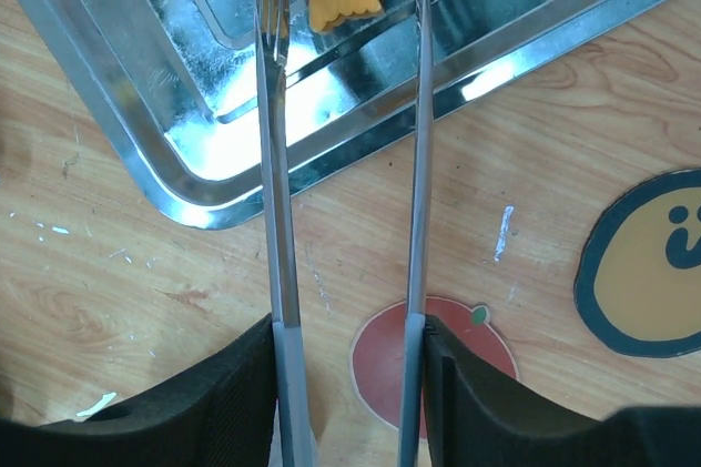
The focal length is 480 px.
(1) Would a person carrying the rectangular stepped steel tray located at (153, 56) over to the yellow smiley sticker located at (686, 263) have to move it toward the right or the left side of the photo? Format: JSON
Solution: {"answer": "right"}
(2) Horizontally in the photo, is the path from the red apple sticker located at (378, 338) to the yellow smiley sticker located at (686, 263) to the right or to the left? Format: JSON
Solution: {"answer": "right"}
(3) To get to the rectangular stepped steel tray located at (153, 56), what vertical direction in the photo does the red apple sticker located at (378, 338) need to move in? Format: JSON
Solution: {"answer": "up"}
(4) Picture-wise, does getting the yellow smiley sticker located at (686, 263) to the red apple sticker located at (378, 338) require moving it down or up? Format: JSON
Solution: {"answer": "down"}
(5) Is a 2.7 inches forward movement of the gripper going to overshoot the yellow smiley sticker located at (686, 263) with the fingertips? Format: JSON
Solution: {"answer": true}
